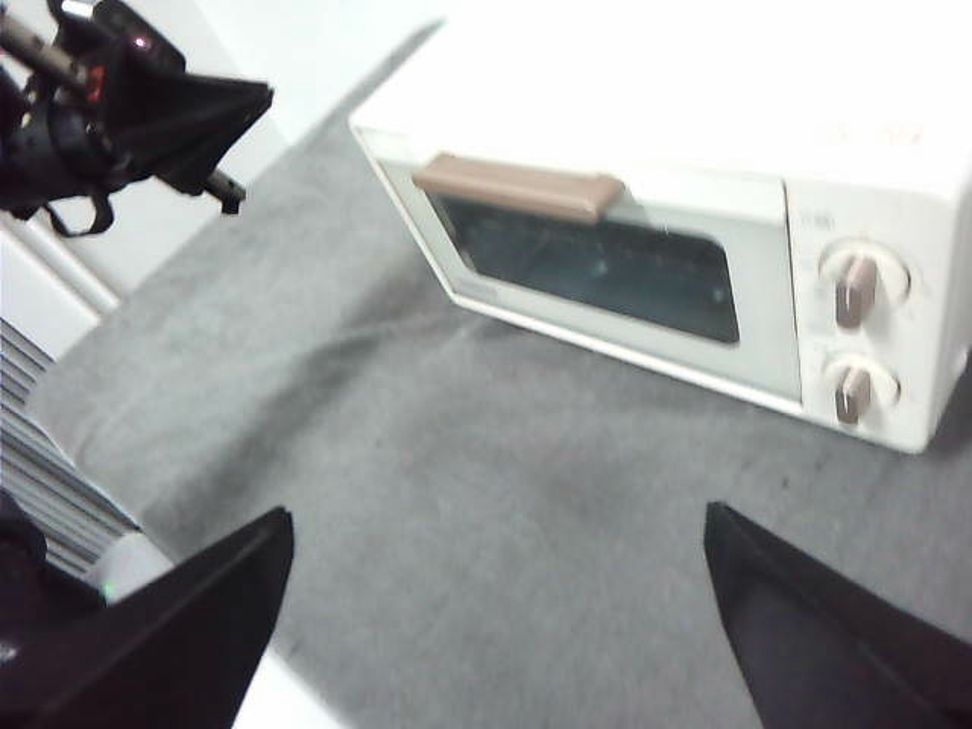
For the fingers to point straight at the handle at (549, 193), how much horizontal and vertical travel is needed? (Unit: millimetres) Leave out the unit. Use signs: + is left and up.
[-26, +25]
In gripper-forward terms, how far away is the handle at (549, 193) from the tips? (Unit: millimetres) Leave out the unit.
259
